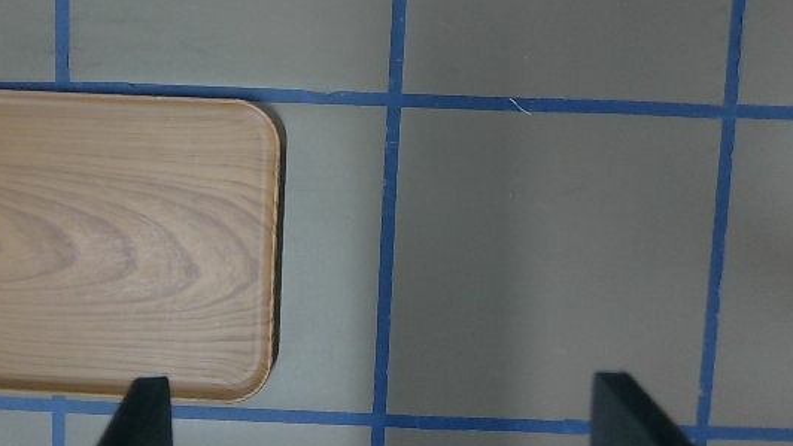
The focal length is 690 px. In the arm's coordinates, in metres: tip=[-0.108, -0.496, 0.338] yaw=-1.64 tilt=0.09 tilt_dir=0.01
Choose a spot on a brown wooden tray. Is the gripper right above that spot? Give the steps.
Brown wooden tray: at (58, 242)
Where the gripper would land: (347, 210)
Gap right in the image: about -0.215 m
Gap up in the image: about -0.019 m
Image right, in the arm's axes = (cos(yaw), sin(yaw)) = (cos(-1.64), sin(-1.64)) = (-0.069, -0.998)
Image up, in the arm's axes = (-sin(yaw), cos(yaw)) = (0.998, -0.069)
Move = gap right * image right + gap up * image up = -0.215 * (-0.069, -0.998) + (-0.019) * (0.998, -0.069) = (-0.004, 0.216) m
New position = tip + move = (-0.108, -0.496) + (-0.004, 0.216) = (-0.112, -0.280) m
Length of the move = sqrt((-0.004)^2 + 0.216^2) = 0.216 m
Lined up (within 0.02 m)? 0.216 >= 0.02, so no
